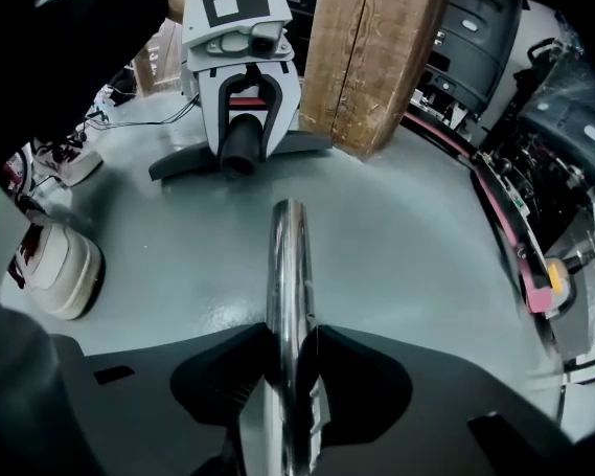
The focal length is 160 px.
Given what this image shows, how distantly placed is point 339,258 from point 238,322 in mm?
105

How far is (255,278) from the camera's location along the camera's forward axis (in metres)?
0.128

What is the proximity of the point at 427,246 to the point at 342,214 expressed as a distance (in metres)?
0.125

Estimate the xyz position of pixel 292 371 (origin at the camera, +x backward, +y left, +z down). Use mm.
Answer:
(-74, 3, 77)

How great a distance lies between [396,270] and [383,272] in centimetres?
1.9

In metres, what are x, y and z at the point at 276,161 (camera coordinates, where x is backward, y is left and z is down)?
(-0.221, 0.030, -0.113)

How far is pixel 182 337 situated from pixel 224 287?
0.054 m

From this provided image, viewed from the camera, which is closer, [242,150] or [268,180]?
[242,150]

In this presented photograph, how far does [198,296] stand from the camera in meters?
0.112

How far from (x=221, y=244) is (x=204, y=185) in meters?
0.095

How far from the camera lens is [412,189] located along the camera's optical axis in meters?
0.241

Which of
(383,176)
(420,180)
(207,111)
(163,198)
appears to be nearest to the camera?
(207,111)

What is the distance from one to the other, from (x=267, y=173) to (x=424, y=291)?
0.784ft

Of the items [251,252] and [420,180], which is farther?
[420,180]

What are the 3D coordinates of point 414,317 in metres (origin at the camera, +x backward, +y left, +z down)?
(-0.125, -0.117, 0.077)

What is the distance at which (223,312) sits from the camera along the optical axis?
0.357ft

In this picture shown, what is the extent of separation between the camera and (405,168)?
281mm

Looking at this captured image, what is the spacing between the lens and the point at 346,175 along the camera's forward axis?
0.225 metres

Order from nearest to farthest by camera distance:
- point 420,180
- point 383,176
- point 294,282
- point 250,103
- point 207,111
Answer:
point 294,282 < point 207,111 < point 383,176 < point 420,180 < point 250,103

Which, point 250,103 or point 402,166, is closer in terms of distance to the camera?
point 402,166

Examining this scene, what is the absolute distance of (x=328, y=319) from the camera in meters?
0.117

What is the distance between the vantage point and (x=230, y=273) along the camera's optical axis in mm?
127

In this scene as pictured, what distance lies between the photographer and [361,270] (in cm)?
14.5
